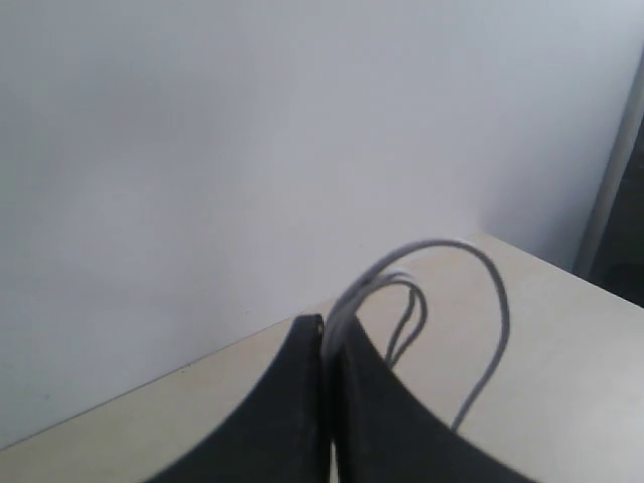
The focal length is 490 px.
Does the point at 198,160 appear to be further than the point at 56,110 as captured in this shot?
Yes

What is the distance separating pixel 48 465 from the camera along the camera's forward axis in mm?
521

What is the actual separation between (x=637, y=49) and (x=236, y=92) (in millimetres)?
947

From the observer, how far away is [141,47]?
45.5 centimetres

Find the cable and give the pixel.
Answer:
(443,244)

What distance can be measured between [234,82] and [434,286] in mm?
488

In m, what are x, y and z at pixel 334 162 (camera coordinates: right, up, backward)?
(0.019, 0.076, -0.660)

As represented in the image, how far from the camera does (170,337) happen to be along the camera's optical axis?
61.1 centimetres

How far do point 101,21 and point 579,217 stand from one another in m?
1.178

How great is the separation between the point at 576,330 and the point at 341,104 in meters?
0.484

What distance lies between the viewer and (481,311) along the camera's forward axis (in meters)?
0.773

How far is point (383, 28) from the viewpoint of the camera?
62.0cm

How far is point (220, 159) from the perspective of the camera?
553 millimetres

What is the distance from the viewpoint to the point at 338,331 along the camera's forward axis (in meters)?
0.104

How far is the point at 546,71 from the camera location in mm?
882

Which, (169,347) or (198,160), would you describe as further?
(169,347)

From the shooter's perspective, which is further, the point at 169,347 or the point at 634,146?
the point at 634,146

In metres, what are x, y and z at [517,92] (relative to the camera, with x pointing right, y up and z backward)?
(0.338, 0.217, -0.853)
